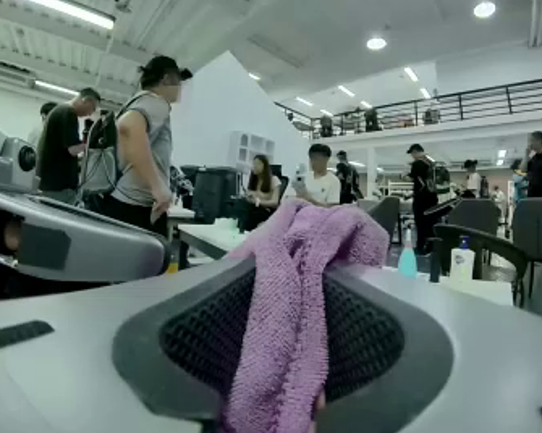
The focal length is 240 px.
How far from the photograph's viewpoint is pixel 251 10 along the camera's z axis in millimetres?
1686

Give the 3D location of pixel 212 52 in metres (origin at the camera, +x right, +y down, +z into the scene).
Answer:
(-0.744, -1.902, 2.433)

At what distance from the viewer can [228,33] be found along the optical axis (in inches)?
79.55

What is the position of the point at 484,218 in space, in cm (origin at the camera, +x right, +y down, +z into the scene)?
(171.8, 13.0, 162.3)

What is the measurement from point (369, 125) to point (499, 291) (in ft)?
20.973

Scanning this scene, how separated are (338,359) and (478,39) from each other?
722.7 centimetres

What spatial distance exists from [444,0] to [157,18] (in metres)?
5.303

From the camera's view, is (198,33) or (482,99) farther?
(482,99)

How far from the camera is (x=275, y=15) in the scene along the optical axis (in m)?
1.671

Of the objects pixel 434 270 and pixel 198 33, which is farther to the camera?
pixel 198 33

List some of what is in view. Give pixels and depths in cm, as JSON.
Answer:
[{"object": "cloth", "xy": [283, 333], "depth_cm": 9.6}]

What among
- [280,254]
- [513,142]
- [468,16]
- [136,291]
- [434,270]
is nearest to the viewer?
[136,291]

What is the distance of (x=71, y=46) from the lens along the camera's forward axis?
2.673 meters

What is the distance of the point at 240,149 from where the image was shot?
4343 mm

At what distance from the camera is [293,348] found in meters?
0.097

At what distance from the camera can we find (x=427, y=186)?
295.3 cm

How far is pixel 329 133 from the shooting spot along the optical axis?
21.737ft

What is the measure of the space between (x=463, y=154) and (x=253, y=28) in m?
5.721
